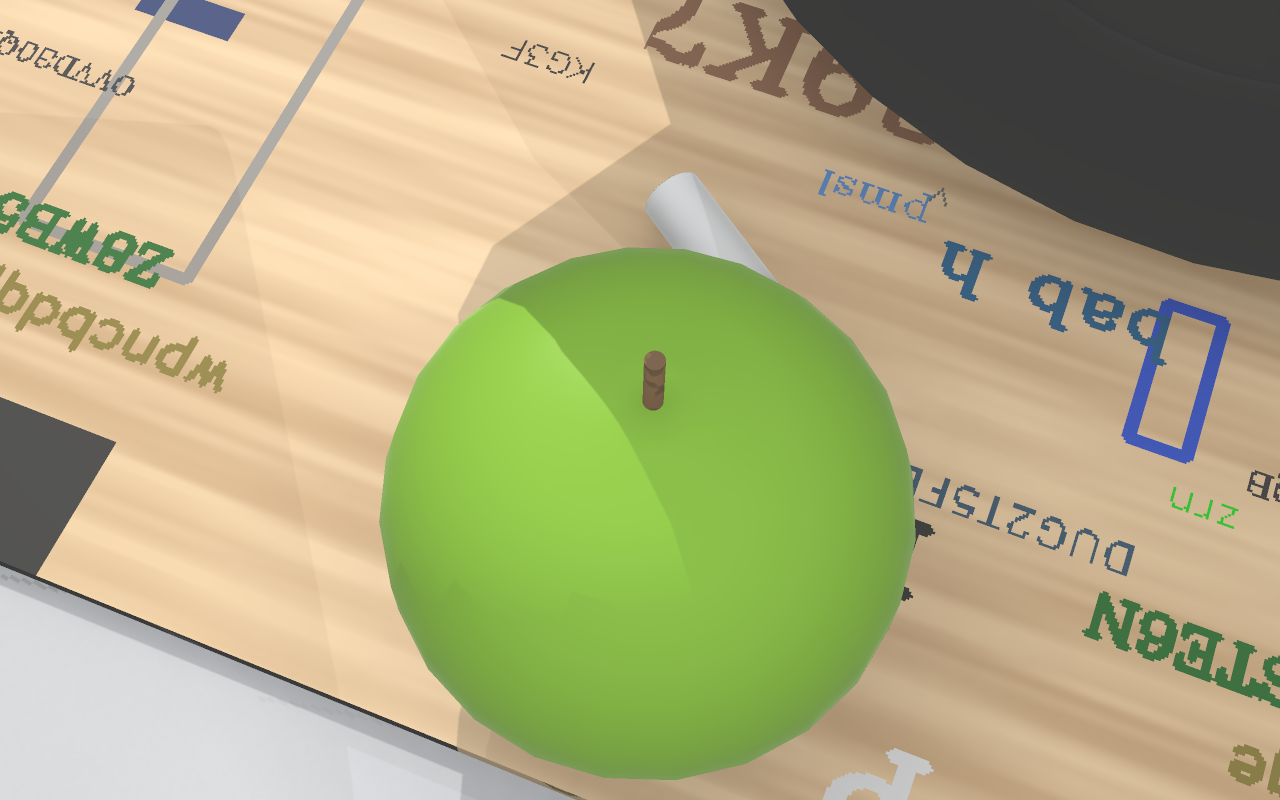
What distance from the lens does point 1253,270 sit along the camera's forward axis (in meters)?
0.269

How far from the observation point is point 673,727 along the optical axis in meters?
0.202

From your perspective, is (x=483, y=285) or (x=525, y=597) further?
(x=483, y=285)

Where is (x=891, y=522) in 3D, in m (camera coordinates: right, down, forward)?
(0.031, 0.015, 0.210)

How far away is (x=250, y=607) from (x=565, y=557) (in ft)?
0.264

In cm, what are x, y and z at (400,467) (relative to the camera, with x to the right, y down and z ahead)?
(-3.0, 0.9, 21.3)

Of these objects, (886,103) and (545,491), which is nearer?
(545,491)

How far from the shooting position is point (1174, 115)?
0.288 metres

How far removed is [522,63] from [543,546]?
5.25 inches

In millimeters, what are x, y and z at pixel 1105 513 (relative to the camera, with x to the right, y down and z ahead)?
(73, 18, 266)

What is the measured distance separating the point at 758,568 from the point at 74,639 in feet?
0.387

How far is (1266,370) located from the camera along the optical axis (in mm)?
278

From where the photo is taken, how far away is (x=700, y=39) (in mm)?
307

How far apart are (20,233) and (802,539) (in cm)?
15.9

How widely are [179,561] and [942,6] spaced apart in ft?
0.527

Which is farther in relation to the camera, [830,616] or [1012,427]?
[1012,427]

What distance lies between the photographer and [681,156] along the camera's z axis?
295 millimetres

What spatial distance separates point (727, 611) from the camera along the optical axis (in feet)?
0.643

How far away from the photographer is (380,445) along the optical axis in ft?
0.883

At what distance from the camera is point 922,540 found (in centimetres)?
26.3
